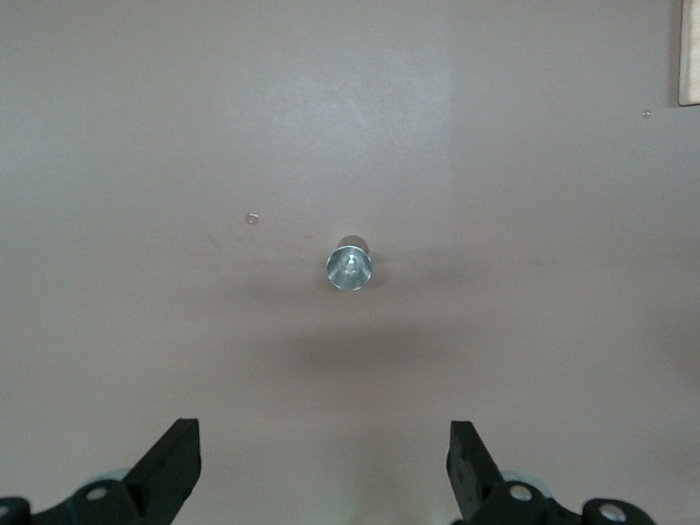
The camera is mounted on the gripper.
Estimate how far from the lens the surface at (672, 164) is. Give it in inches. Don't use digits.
twenty-one inches
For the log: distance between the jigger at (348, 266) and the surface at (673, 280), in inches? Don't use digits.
eighteen inches
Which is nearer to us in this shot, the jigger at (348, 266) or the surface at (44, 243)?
the jigger at (348, 266)
